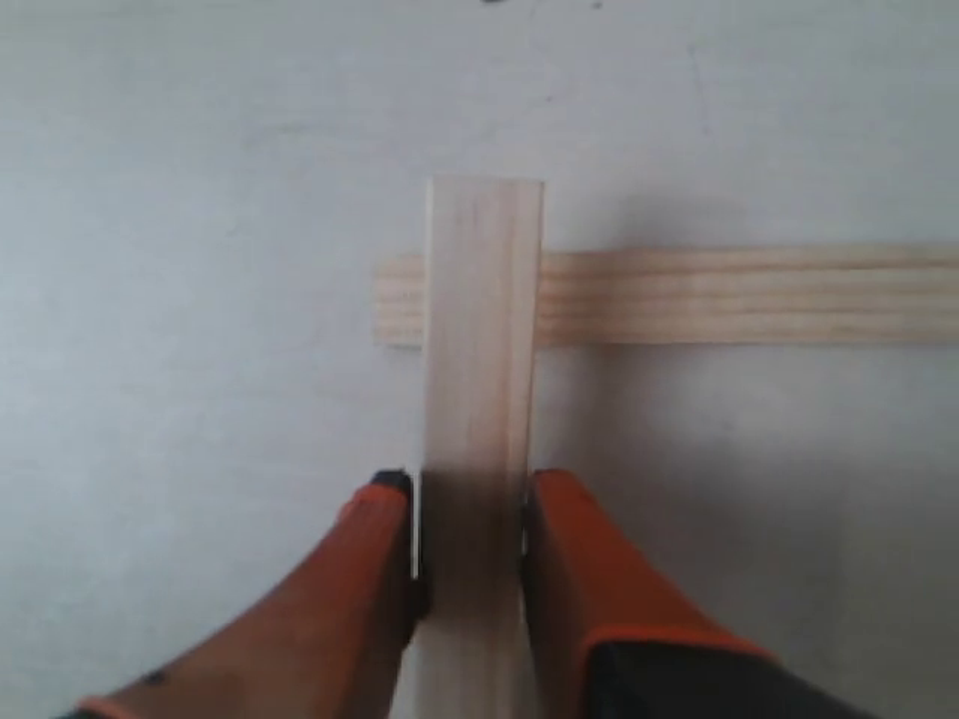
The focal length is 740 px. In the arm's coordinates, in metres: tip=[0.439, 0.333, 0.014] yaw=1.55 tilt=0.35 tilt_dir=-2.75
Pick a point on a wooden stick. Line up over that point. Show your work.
Wooden stick: pixel (483, 330)
Spot straight below the gripper: (474, 523)
Gap right in the image ≈ 0.002 m
Gap up in the image ≈ 0.032 m
Image right, in the arm's axes = (cos(yaw), sin(yaw)) = (cos(1.55), sin(1.55)) = (0.021, 1.000)
Image up, in the arm's axes = (-sin(yaw), cos(yaw)) = (-1.000, 0.021)
Move = gap right · image right + gap up · image up = 0.002 · (0.021, 1.000) + 0.032 · (-1.000, 0.021) = (-0.032, 0.003) m
New position = tip + move = (0.439, 0.333) + (-0.032, 0.003) = (0.407, 0.336) m
Distance to move = √((-0.032)² + 0.003²) = 0.032 m
Lined up already (within 0.02 m)? 0.032 ≥ 0.02, so no
